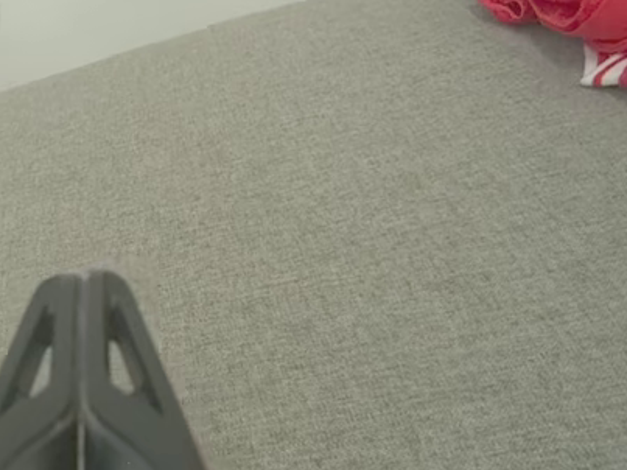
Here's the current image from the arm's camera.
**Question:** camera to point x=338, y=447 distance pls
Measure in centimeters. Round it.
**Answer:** 21

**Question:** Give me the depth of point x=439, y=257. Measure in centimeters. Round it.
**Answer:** 26

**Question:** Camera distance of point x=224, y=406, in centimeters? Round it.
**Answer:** 22

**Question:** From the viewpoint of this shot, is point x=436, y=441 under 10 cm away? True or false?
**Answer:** False

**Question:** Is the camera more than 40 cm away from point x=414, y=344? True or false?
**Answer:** False

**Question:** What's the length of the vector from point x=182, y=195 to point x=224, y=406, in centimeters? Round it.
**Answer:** 11

